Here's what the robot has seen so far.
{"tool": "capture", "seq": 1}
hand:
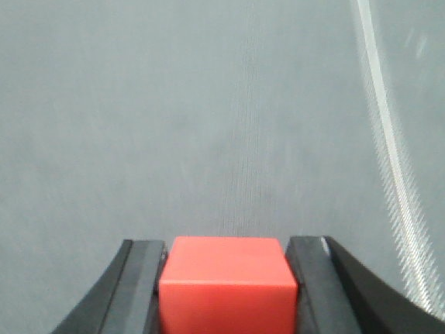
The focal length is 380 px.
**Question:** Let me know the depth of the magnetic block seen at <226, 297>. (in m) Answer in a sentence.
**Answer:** From the viewpoint of this photo, the magnetic block seen at <226, 297> is 0.090 m away.

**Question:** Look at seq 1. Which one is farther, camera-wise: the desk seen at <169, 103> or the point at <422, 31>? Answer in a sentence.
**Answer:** Between the desk seen at <169, 103> and the point at <422, 31>, the object deeper in the scene is the point at <422, 31>.

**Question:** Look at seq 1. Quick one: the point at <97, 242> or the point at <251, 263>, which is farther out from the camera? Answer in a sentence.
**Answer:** Checking the point at <251, 263> against the point at <97, 242>, the farther from the camera turns out to be the point at <97, 242>.

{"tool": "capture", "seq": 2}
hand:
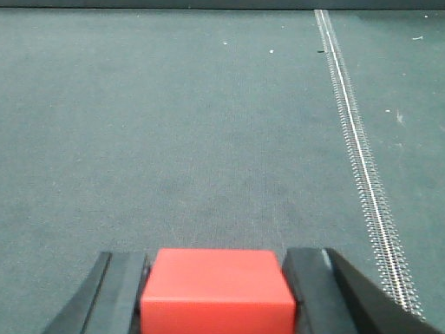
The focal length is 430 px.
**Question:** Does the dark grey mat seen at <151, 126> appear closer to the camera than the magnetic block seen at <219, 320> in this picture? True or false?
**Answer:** false

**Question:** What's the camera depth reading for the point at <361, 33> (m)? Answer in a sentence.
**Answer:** Seen from the camera, the point at <361, 33> lies at a depth of 0.813 m.

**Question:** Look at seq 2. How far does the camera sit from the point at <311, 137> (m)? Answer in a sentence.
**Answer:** Relative to the camera, the point at <311, 137> sits at a depth of 0.574 m.

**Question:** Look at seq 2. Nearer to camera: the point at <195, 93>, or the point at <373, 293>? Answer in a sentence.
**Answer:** Comparing how far the point at <195, 93> and the point at <373, 293> are from the camera, the nearer is the point at <373, 293>.

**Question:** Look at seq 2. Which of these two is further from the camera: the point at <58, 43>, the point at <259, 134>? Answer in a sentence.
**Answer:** Of the point at <58, 43> and the point at <259, 134>, the camera is farther from the point at <58, 43>.

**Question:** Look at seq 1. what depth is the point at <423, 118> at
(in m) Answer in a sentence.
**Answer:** The depth of the point at <423, 118> is 0.435 m.

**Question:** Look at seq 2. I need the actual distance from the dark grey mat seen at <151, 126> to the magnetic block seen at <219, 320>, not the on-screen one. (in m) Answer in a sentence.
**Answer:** The magnetic block seen at <219, 320> lies at a distance from the dark grey mat seen at <151, 126> of about 0.528 m.

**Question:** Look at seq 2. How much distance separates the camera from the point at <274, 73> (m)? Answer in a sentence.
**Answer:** By my estimate, the point at <274, 73> is 0.707 m from the camera.

